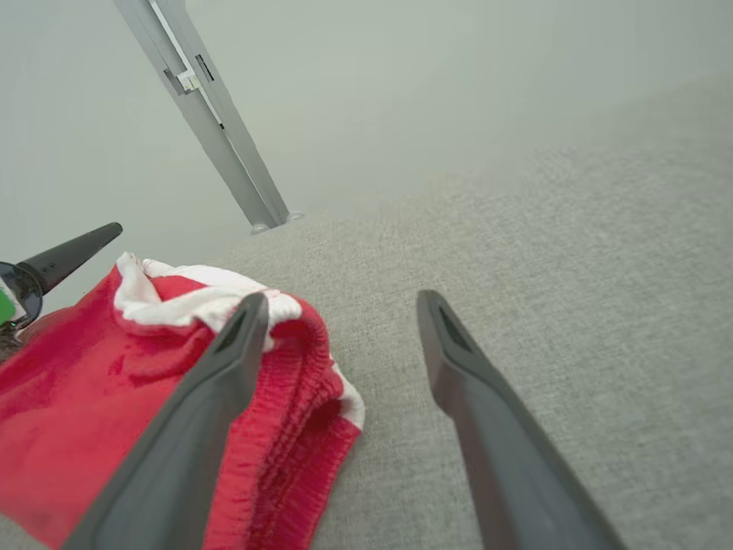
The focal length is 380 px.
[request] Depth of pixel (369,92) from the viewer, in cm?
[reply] 52.1 cm
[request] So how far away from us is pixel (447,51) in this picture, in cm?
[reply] 49.6 cm
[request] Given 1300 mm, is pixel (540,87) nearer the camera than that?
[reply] yes
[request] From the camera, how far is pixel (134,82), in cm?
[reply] 49.2 cm
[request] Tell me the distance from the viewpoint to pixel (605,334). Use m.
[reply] 0.150 m
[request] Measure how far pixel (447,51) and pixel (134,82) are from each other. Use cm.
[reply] 42.8 cm
